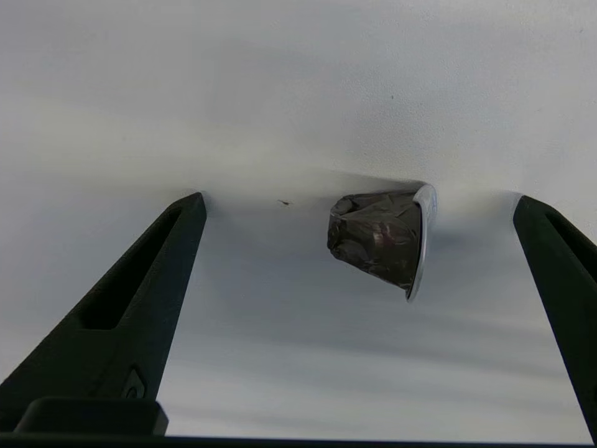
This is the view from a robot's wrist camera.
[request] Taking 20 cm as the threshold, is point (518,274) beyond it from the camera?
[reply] no
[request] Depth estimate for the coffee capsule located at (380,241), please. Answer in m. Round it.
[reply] 0.10 m
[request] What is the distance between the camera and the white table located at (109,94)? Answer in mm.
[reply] 108 mm
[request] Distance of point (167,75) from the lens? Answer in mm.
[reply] 104 mm
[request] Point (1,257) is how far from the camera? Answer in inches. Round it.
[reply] 5 in
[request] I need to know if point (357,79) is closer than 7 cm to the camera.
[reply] no
